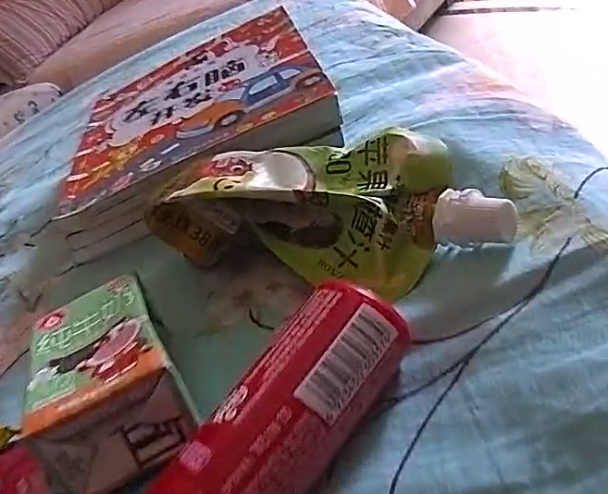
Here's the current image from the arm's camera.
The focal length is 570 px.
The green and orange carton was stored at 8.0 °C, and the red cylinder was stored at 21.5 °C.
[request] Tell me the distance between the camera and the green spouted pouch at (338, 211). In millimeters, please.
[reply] The green spouted pouch at (338, 211) appears at a camera distance of 206 millimeters.
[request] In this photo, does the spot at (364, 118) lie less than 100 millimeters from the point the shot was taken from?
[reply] no
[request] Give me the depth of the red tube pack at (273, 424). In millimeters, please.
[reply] Measured from the camera, the red tube pack at (273, 424) is 139 millimeters away.
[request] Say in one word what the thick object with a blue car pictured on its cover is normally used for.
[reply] Reading
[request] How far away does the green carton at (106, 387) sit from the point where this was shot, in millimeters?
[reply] The green carton at (106, 387) appears at a camera distance of 144 millimeters.
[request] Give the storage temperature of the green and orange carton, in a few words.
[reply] 8.0 °C
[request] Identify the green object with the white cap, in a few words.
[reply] A spouted drink pouch
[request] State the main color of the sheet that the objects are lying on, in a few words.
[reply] Light blue
